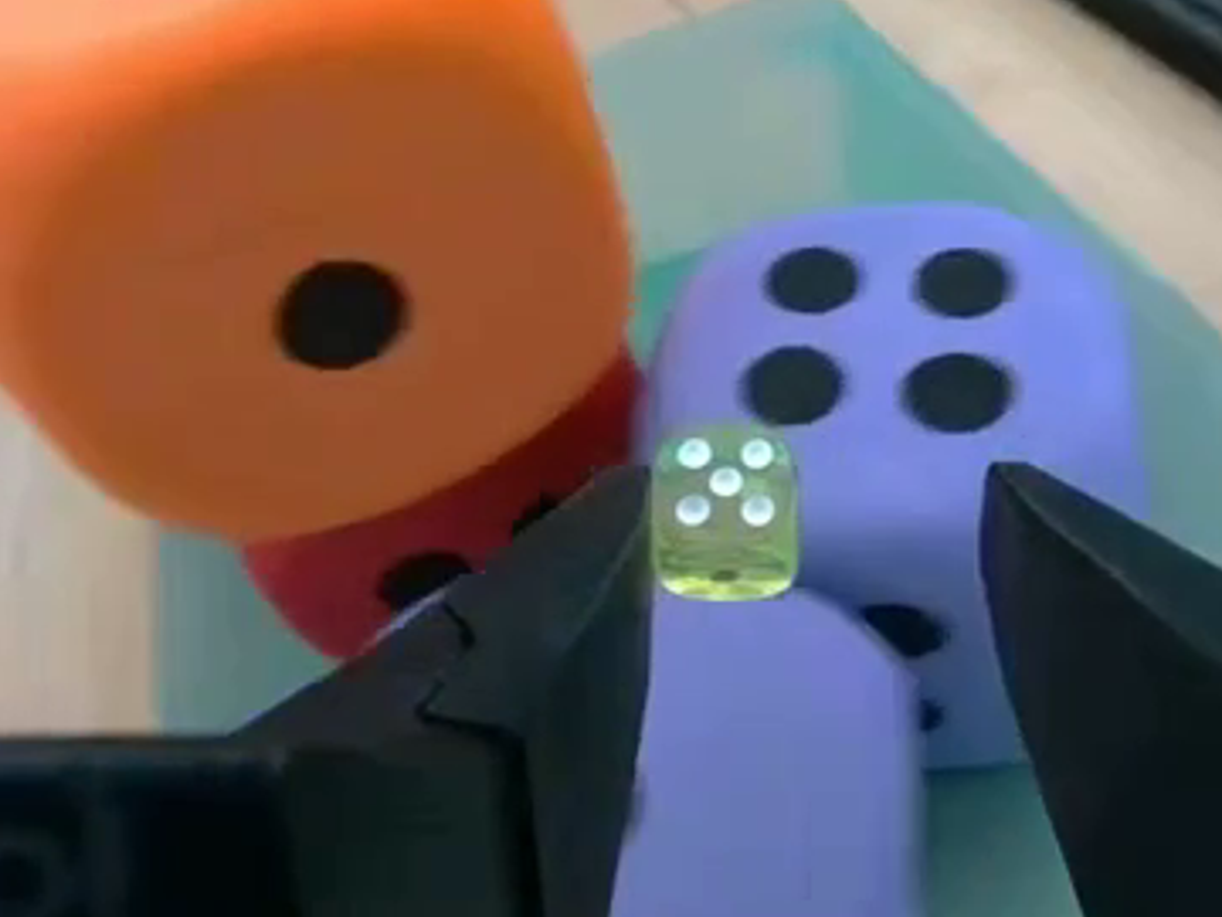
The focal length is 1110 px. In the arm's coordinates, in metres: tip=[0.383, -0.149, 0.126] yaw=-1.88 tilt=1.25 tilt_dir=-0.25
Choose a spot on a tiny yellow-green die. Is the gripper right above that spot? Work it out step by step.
Tiny yellow-green die: at (728, 521)
Where the gripper would land: (849, 730)
Error right in the image ≈ -0.008 m
Error up in the image ≈ -0.002 m
Image right, in the arm's axes = (cos(yaw), sin(yaw)) = (cos(-1.88), sin(-1.88)) = (-0.304, -0.953)
Image up, in the arm's axes = (-sin(yaw), cos(yaw)) = (0.953, -0.304)
Move = error right × image right + error up × image up = -0.008 × (-0.304, -0.953) + (-0.002) × (0.953, -0.304) = (0.001, 0.008) m
New position = tip + move = (0.383, -0.149) + (0.001, 0.008) = (0.384, -0.141) m
Length of the move = √(0.001² + 0.008²) = 0.008 m
Lined up (within 0.02 m)? 0.008 < 0.02, so yes
